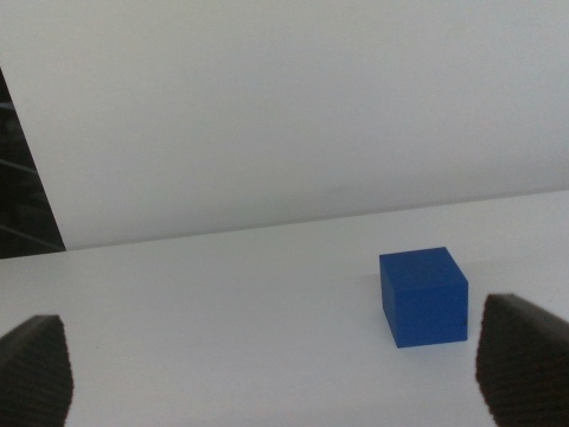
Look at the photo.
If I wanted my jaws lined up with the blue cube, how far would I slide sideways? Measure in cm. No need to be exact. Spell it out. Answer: right: twelve centimetres
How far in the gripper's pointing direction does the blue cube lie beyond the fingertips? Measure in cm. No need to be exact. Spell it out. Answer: twenty-three centimetres
